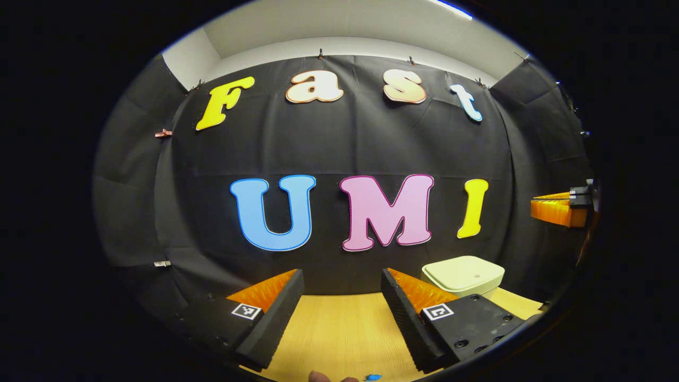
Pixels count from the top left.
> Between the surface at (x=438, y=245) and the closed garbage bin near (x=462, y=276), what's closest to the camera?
The closed garbage bin near (x=462, y=276)
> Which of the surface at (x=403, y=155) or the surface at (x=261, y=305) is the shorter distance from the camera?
The surface at (x=261, y=305)
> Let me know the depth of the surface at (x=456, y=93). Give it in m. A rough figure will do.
0.57 m
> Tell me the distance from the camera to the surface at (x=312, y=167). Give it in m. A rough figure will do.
0.57 m
